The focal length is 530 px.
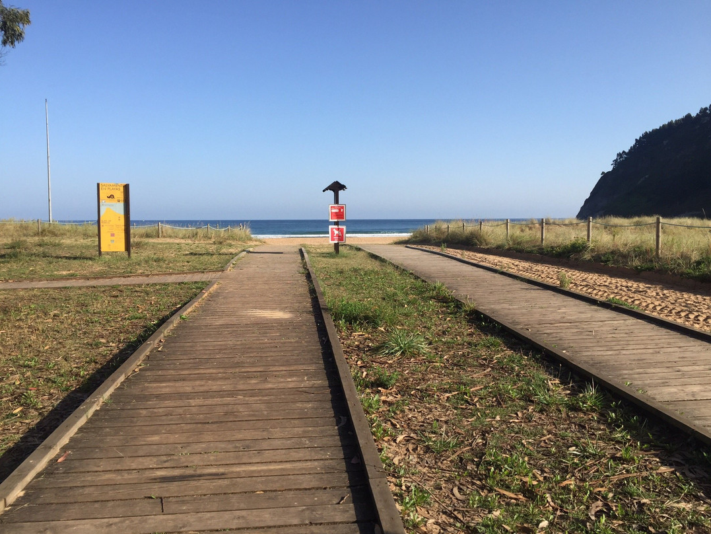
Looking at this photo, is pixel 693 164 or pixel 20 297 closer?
pixel 20 297

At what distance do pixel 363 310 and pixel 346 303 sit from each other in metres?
0.53

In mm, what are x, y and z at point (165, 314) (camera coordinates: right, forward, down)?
(-3248, 9076, 808)

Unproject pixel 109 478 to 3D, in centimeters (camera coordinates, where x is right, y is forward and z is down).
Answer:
(-161, 347, 138)

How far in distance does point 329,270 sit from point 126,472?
11.8m

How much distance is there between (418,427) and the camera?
14.8ft

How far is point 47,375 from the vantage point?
5.99m

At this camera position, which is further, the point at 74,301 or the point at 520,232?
the point at 520,232

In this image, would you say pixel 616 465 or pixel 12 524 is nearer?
pixel 12 524

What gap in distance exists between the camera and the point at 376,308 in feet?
27.9

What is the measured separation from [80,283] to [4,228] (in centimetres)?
2261

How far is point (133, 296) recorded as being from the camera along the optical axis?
10919 millimetres

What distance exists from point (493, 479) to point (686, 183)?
237ft

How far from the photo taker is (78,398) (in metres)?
5.33

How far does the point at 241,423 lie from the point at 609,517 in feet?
8.94

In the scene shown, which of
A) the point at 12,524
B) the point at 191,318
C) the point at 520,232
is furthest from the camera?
the point at 520,232

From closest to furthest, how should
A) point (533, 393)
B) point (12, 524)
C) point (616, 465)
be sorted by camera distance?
point (12, 524) < point (616, 465) < point (533, 393)

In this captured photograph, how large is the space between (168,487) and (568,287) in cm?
1046

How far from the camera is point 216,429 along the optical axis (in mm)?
4237

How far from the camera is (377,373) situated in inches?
233

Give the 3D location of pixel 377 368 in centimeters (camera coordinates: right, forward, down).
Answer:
(25, 611, 117)

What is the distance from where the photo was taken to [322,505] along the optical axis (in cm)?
318

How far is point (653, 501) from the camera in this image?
3.35 m
